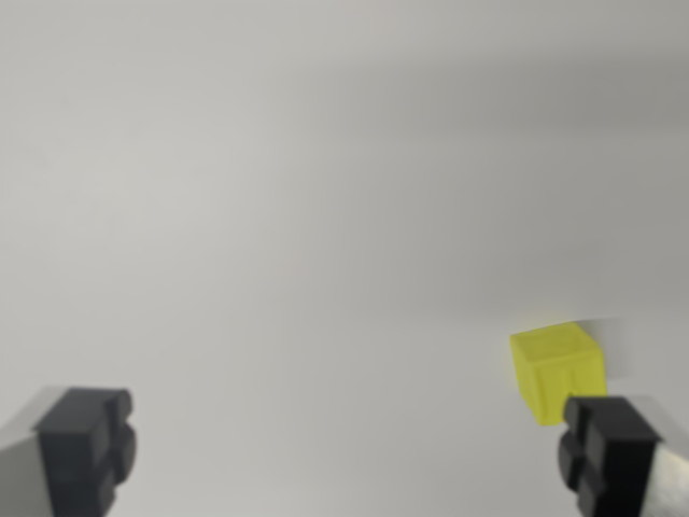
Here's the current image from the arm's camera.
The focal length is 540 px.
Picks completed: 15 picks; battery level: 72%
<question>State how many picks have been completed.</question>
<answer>15 picks have been completed.</answer>
<question>Point 484,338 is how far from the camera?</question>
<answer>The depth is 46 cm.</answer>
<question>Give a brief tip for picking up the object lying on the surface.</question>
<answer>Line the fingers up with two opposite sides before closing gently.</answer>
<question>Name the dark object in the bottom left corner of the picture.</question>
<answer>A gripper finger</answer>
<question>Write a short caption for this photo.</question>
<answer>Yellow cube on a plain surface</answer>
<question>The small yellow cube at 557,369 — depth?</question>
<answer>The camera is 41 cm from the small yellow cube at 557,369.</answer>
